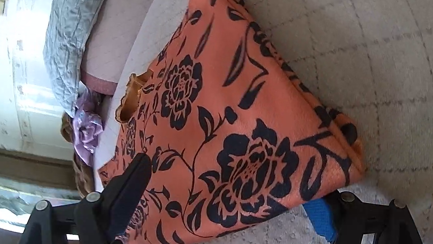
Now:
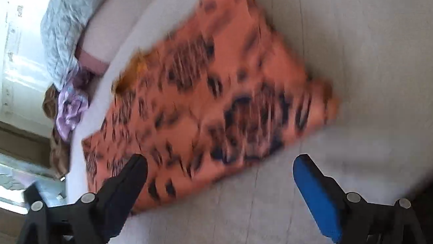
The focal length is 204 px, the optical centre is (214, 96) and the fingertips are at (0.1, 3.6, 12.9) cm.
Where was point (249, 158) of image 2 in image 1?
[248, 222]
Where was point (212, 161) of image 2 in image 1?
[210, 220]
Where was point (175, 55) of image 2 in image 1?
[165, 79]
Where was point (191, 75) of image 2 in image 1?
[182, 106]
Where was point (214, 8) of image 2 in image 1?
[198, 17]
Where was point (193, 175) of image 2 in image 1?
[195, 229]
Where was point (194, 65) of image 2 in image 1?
[184, 93]
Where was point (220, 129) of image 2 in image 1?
[215, 182]
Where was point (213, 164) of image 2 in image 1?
[211, 223]
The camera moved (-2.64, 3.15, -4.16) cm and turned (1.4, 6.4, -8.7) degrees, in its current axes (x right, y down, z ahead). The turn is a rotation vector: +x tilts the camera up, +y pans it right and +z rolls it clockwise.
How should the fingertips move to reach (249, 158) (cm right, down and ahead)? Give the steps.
In image 1: (248, 222)
Lens distortion: too large to triangulate
Depth by eye ~ 14.0 cm
Right of the camera ~ 2.5 cm
Down from the camera ~ 4.4 cm
From the fingertips = (right, down, depth) - fingertips = (2.5, 4.4, 14.0) - (0.1, 3.6, 12.9) = (2.4, 0.8, 1.1) cm
Would the fingertips close on that exact spot? maybe
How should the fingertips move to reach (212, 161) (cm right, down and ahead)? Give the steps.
In image 1: (210, 220)
Lens distortion: too large to triangulate
Depth by eye ~ 15.6 cm
Right of the camera = (x - centre x) * depth / focal length = (212 - 214) * 15.6 / 204 = -0.2 cm
Down from the camera = (y - centre y) * depth / focal length = (161 - 96) * 15.6 / 204 = 5.0 cm
From the fingertips = (right, down, depth) - fingertips = (-0.2, 5.0, 15.6) - (0.1, 3.6, 12.9) = (-0.3, 1.4, 2.7) cm
Would the fingertips close on that exact spot? no
